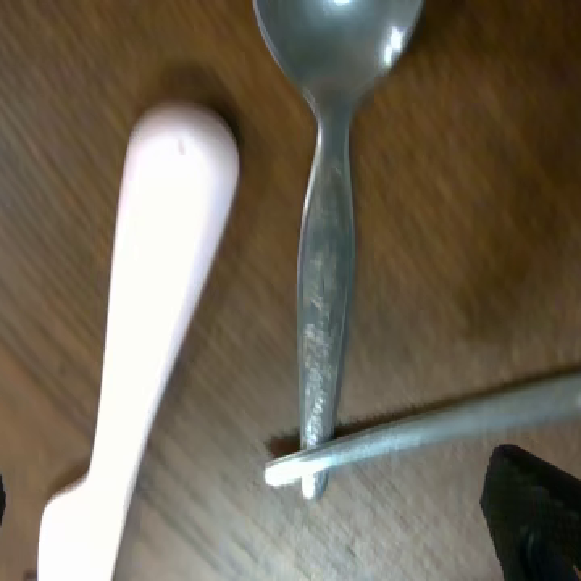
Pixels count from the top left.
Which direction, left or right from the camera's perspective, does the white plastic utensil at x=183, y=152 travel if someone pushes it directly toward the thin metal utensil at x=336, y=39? right
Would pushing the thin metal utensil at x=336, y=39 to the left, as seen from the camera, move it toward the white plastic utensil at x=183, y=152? yes
